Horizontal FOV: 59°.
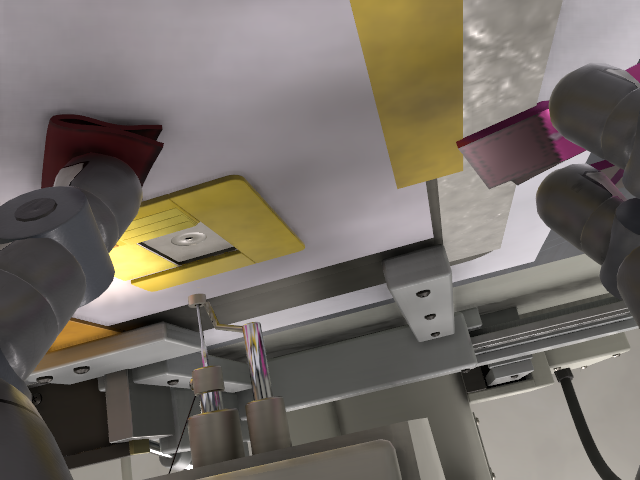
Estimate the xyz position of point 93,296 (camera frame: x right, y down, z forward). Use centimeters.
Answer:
(-4.5, 1.1, 11.1)

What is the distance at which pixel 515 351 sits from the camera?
48.1 centimetres

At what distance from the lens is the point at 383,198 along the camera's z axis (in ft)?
0.639

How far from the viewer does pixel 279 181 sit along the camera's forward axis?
0.166 meters

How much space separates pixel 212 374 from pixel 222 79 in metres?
0.098

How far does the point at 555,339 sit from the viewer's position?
18.79 inches

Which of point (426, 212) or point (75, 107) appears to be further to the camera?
point (426, 212)

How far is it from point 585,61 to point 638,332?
2.413 meters

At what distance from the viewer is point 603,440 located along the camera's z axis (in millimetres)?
2125

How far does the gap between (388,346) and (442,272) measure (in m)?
0.206

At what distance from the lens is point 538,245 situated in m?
0.307

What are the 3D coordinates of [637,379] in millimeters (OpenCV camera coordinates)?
(1222, 537, 2158)

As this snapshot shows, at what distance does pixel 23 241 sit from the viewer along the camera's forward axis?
98mm

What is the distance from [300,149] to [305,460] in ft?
0.265

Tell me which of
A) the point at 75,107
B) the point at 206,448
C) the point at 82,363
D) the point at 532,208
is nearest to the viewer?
the point at 75,107

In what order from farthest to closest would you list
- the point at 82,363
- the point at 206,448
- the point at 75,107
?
the point at 82,363, the point at 206,448, the point at 75,107

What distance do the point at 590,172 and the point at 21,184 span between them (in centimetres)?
13.4

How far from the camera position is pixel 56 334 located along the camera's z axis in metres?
0.098

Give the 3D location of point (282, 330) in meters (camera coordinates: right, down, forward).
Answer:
(-0.025, 0.061, 0.379)

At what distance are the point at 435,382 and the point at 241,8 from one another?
56.6 centimetres

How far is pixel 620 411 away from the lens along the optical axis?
2140mm

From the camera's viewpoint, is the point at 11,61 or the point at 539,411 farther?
the point at 539,411

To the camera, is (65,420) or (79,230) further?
(65,420)
